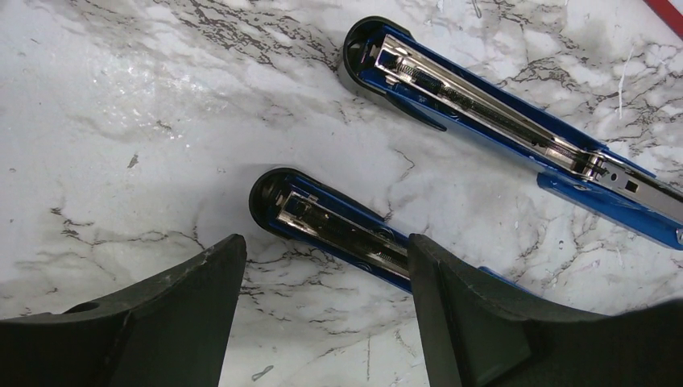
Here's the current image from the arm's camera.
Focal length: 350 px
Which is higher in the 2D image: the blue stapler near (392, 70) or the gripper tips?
The blue stapler near (392, 70) is higher in the 2D image.

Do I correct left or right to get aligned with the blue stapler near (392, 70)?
Right, that's it.

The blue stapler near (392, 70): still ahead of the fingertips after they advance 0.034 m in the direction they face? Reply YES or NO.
YES.

